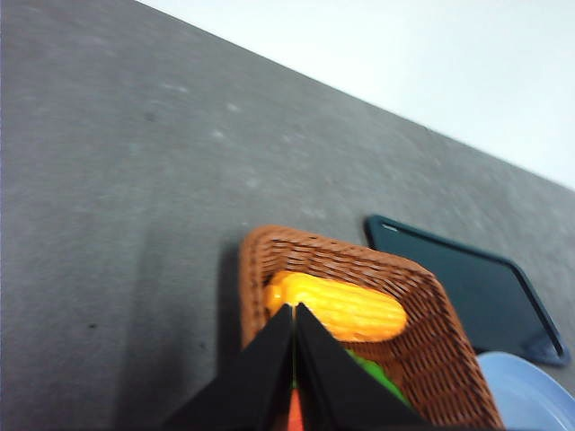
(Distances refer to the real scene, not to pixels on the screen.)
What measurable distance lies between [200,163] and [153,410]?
252 mm

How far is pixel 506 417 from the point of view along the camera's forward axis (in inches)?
15.54

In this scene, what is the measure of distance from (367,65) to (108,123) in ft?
1.615

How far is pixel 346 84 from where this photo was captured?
76.4cm

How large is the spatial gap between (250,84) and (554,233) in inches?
25.14

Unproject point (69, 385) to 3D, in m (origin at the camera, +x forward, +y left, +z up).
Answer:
(0.240, 0.135, -0.100)

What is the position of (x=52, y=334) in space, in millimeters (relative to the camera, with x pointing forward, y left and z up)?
(255, 153, -74)

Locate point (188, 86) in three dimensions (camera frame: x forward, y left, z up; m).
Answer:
(0.527, 0.143, 0.165)

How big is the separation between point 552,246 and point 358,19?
0.529 meters

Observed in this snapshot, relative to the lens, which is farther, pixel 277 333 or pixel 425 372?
pixel 425 372

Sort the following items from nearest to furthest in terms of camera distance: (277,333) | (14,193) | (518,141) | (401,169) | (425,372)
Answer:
(277,333), (14,193), (425,372), (401,169), (518,141)

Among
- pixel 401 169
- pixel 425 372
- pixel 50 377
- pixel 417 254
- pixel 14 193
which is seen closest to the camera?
pixel 50 377

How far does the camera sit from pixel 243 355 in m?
0.093

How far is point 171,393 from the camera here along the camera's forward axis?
26.4 cm

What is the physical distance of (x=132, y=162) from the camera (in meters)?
0.388

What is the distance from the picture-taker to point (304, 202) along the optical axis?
1.553 ft

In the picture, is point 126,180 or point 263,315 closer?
point 263,315

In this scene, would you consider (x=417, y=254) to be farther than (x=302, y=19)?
No

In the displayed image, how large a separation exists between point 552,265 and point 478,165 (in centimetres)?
25.7

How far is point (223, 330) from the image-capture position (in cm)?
31.1

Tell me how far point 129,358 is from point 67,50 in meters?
0.366

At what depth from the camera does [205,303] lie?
12.61 inches

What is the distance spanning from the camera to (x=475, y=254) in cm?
57.7
